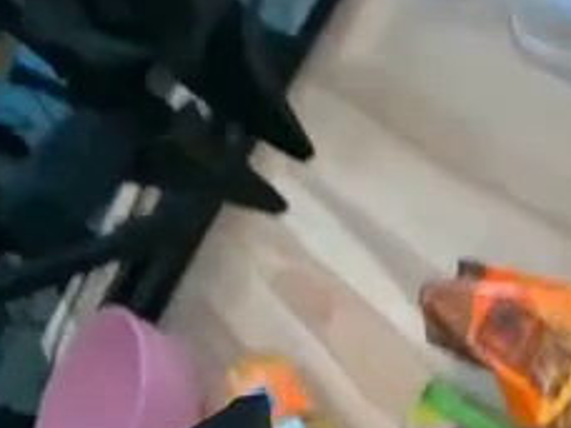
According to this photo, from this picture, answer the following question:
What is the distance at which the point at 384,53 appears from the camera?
0.58 m

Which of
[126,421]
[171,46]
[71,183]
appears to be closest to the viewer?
[71,183]

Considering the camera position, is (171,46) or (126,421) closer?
(171,46)

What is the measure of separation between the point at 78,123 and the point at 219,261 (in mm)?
350

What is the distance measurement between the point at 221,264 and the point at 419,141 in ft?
0.68

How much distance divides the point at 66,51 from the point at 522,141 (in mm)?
242

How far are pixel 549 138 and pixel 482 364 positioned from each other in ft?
0.43

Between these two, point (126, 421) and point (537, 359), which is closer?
point (537, 359)

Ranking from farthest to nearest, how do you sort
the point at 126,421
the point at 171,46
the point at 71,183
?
the point at 126,421, the point at 171,46, the point at 71,183

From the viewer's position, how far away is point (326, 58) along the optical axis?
0.64m

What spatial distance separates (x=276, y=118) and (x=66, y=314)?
494mm

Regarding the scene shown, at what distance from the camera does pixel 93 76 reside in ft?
1.13

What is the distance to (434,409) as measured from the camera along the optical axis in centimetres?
39.6

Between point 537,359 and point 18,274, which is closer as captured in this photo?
point 537,359

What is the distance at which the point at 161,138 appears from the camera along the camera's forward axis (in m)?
0.34

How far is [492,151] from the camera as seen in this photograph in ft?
1.53

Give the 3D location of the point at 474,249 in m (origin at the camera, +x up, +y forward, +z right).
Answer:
(-0.019, 0.448, 0.106)

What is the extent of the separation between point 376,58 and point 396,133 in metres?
0.08

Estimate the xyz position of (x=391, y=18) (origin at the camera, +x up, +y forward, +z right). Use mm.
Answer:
(138, 594, 78)

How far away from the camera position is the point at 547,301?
0.38m

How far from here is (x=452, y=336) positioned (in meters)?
0.41

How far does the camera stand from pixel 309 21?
0.66 m

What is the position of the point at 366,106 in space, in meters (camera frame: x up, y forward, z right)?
(0.074, 0.579, 0.058)
